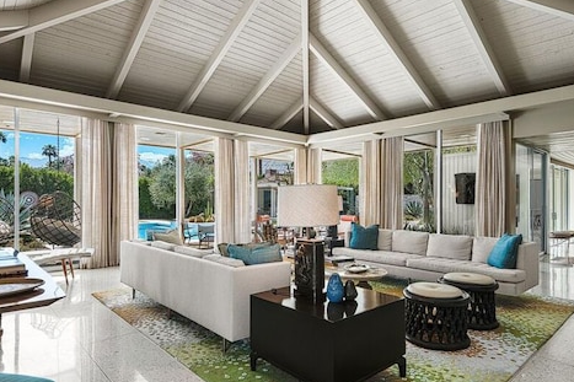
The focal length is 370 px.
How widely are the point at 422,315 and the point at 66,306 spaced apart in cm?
391

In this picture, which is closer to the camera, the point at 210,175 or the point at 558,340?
the point at 558,340

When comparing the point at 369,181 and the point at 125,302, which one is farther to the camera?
the point at 369,181

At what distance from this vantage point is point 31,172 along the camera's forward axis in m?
6.49

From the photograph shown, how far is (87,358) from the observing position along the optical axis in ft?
9.60

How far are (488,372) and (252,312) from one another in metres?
1.74

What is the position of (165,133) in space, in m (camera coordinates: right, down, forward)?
(-2.60, -1.22, 8.16)

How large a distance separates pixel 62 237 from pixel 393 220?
6622 millimetres

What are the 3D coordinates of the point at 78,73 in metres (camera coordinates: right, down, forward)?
(-3.42, -1.92, 6.34)

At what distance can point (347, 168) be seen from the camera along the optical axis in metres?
11.0

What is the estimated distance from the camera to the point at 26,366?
9.12 ft

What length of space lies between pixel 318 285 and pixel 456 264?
9.80ft

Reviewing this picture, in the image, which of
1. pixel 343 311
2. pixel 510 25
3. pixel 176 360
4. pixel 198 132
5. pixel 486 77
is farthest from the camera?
pixel 198 132

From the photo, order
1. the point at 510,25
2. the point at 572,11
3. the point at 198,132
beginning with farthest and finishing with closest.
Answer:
1. the point at 198,132
2. the point at 510,25
3. the point at 572,11

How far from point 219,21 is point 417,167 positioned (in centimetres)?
504

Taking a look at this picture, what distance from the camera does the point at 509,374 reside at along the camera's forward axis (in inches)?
99.9

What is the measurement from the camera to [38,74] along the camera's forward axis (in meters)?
6.13

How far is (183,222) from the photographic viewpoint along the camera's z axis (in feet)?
26.8

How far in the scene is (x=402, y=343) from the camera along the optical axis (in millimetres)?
2532

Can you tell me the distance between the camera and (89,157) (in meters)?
6.71

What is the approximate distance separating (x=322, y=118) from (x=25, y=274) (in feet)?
25.9

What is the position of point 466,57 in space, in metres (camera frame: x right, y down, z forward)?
(2.93, -2.17, 6.13)

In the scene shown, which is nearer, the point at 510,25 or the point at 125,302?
the point at 125,302
